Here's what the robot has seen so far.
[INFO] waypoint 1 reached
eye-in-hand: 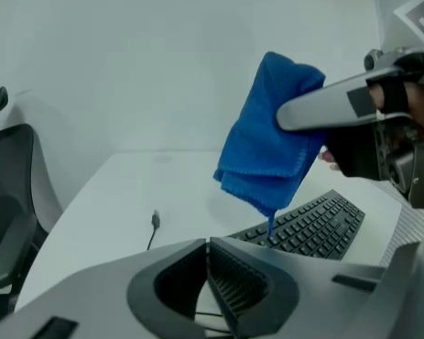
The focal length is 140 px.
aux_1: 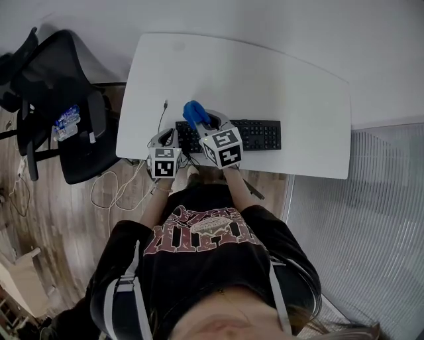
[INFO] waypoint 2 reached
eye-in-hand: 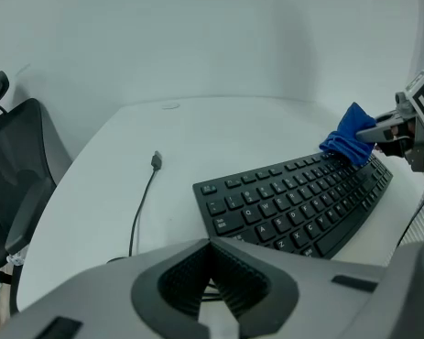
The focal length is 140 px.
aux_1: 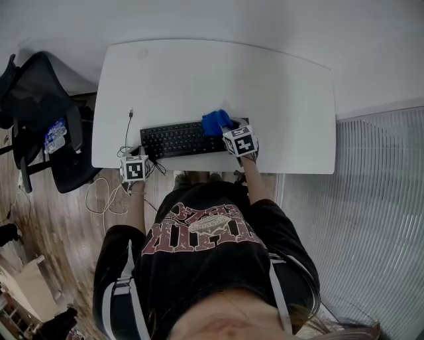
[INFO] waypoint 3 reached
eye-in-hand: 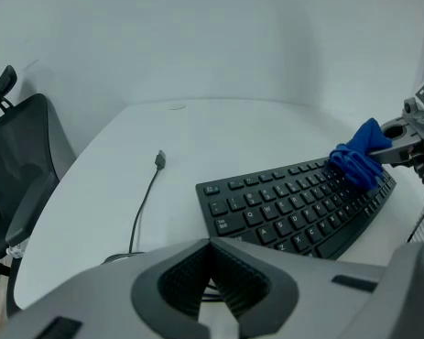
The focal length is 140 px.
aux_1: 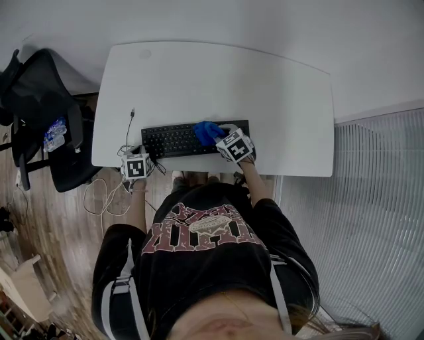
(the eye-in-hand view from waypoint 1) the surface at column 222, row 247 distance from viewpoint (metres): 0.089
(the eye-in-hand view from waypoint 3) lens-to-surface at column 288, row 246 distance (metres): 0.106
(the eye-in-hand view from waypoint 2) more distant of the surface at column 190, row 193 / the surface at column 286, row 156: surface at column 286, row 156
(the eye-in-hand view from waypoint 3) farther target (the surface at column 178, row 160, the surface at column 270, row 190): surface at column 178, row 160
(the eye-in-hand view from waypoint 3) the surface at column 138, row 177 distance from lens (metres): 0.190
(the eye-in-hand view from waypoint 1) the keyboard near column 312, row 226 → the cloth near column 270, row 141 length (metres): 0.205
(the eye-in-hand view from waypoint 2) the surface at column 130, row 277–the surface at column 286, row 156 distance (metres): 0.257
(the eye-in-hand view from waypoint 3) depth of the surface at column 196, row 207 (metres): 0.158
